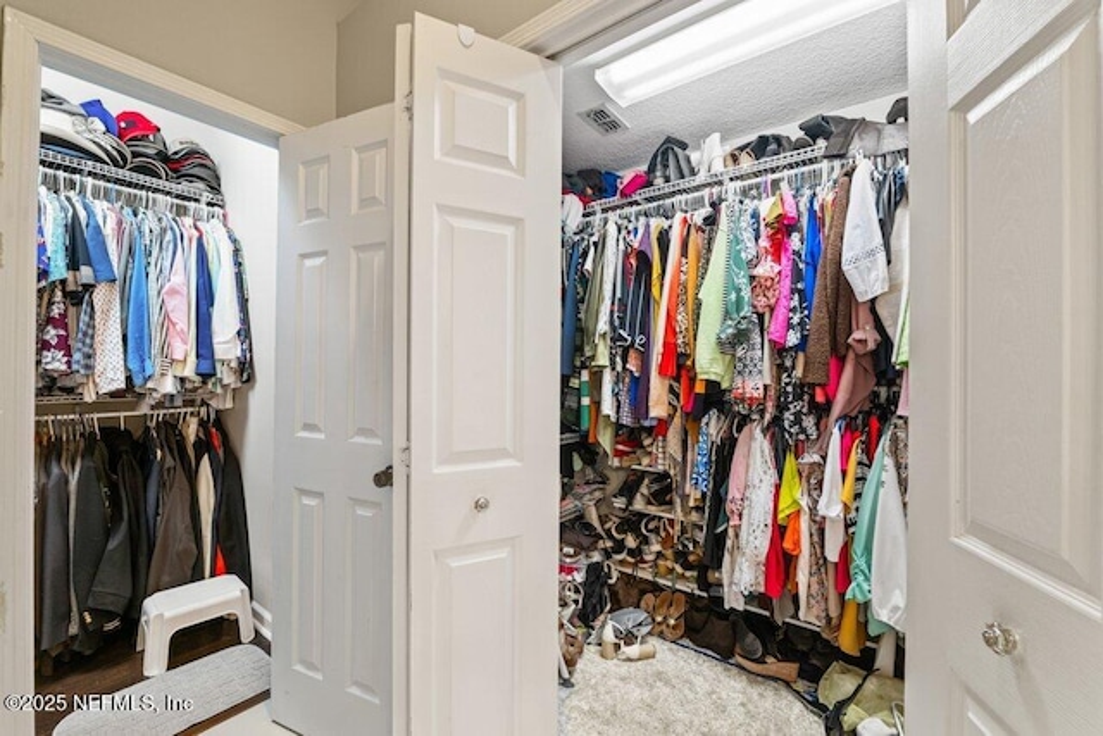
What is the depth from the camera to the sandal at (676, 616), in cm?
224.4
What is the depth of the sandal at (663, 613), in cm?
230.1
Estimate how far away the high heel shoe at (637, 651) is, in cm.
207.0
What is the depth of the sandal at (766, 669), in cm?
192.6
